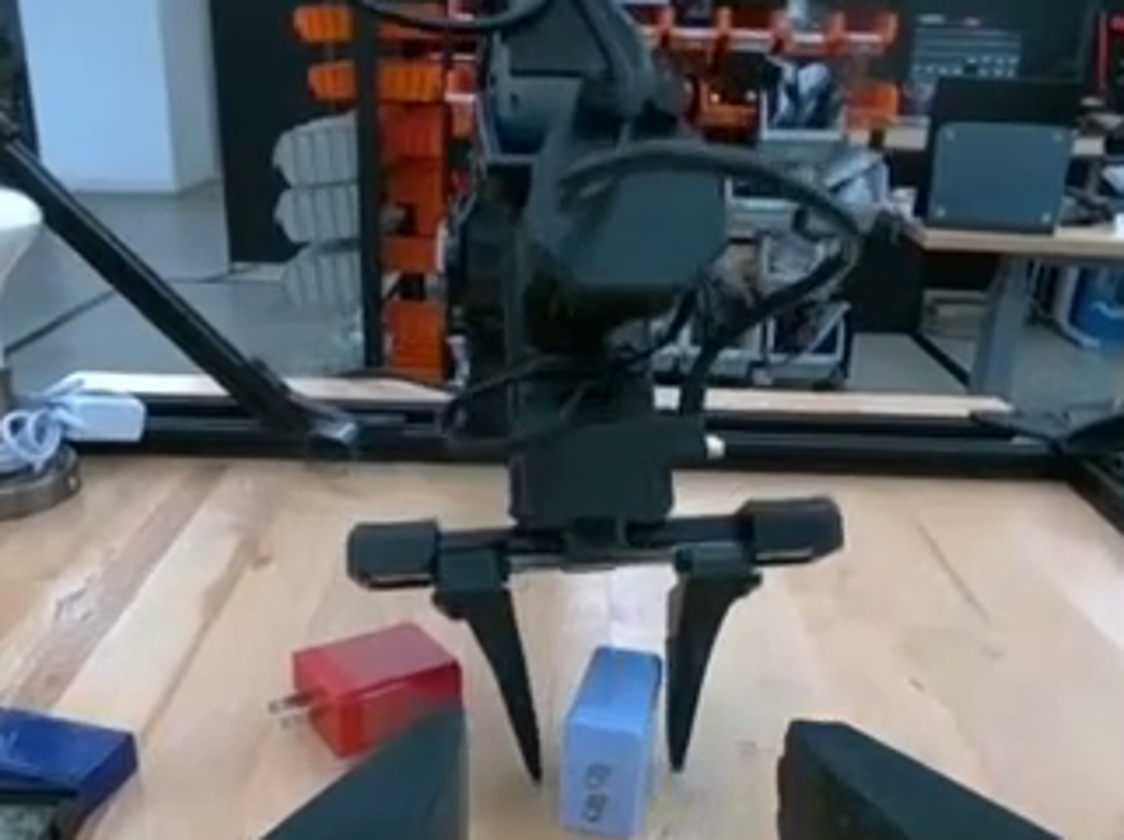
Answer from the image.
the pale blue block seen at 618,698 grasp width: 3 centimetres
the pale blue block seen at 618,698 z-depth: 41 centimetres
